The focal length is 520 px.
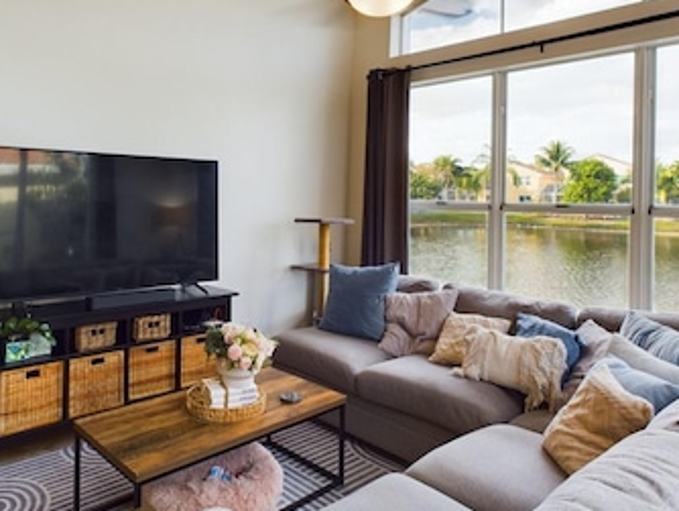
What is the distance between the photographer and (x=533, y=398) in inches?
103

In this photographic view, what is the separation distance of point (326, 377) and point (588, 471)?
2.18m

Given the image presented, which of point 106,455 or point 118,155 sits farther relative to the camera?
point 118,155

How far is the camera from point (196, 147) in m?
3.50

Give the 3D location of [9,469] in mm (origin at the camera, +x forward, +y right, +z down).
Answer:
(2429, -1644, 1048)

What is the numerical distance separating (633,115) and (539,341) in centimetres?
166

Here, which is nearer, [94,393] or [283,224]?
[94,393]

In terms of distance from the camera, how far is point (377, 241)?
14.4ft

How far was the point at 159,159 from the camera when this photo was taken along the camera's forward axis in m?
3.05

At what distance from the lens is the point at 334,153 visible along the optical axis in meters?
4.52

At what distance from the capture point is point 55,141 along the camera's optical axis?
2.81 m

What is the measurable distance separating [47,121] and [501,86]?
3.12 m

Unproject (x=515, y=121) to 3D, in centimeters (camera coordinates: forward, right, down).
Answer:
(391, 122, -99)

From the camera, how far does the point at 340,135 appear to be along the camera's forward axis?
4.55m

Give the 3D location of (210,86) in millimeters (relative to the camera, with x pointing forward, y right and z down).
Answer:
(3549, -949, -1219)

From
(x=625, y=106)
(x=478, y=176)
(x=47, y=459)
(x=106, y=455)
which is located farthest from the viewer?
(x=478, y=176)

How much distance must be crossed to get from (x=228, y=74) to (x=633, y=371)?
2.98 metres

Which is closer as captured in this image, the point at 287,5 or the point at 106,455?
the point at 106,455

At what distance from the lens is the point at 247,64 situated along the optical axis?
376 cm

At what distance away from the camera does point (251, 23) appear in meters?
3.75

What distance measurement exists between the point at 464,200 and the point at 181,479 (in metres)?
2.92

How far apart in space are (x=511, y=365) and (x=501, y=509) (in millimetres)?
1021

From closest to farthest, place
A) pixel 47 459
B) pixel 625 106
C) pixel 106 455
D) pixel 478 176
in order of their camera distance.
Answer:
pixel 106 455 < pixel 47 459 < pixel 625 106 < pixel 478 176
